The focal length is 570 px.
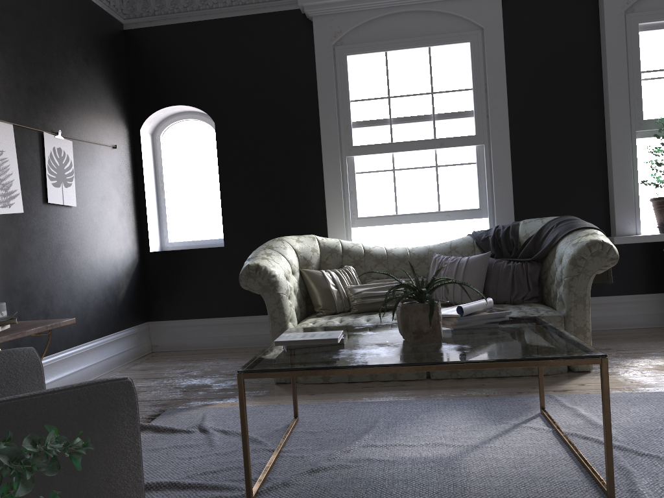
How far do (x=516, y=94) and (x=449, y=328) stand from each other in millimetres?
3663

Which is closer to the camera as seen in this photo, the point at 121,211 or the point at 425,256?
the point at 425,256

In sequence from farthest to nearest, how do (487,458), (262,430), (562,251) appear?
(562,251)
(262,430)
(487,458)

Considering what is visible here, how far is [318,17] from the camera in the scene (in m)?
5.75

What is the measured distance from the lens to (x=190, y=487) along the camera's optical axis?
2570 mm

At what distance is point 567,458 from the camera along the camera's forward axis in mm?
2619

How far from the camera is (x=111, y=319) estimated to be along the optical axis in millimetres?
5487

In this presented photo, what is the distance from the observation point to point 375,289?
189 inches

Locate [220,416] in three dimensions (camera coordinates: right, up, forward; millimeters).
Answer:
(-704, -989, 3641)

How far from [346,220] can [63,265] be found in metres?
2.65

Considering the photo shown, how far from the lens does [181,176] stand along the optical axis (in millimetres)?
6481

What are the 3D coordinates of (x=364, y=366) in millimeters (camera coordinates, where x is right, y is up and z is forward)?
(128, -420, 2288)

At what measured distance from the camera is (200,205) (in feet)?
21.2

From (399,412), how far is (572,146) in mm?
3563

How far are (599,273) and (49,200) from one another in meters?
4.39

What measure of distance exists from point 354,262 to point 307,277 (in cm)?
53

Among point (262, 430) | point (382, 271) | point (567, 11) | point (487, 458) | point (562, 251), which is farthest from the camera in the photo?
point (567, 11)

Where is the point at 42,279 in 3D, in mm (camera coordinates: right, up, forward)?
(-2253, -150, 4474)

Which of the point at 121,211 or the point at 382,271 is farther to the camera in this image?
the point at 121,211

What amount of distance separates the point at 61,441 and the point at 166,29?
6.16 meters

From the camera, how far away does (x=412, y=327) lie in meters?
2.60

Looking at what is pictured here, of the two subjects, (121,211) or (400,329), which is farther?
(121,211)

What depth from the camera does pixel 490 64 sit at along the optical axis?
5570 millimetres
